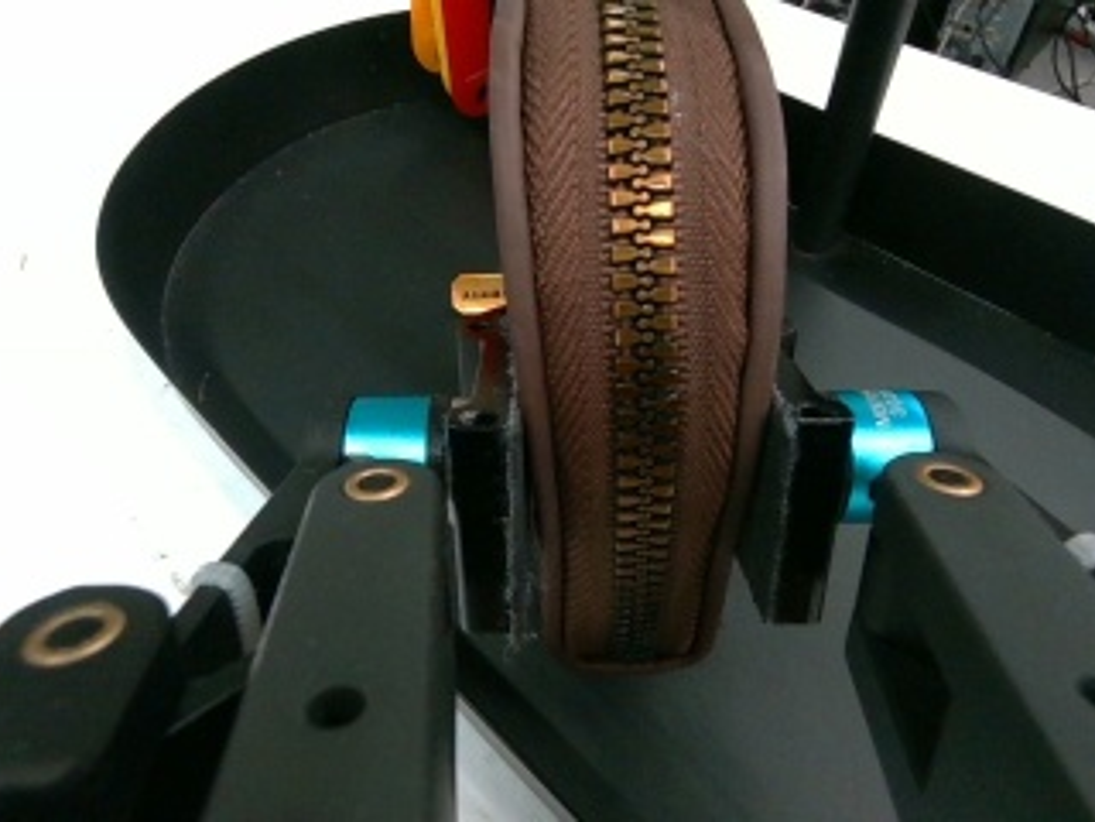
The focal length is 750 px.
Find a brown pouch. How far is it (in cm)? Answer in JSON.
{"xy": [638, 162], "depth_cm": 7.4}
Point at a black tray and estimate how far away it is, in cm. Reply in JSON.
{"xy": [295, 224], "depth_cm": 20.9}
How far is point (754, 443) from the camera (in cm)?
8.6
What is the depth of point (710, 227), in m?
0.076
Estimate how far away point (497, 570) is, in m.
0.088
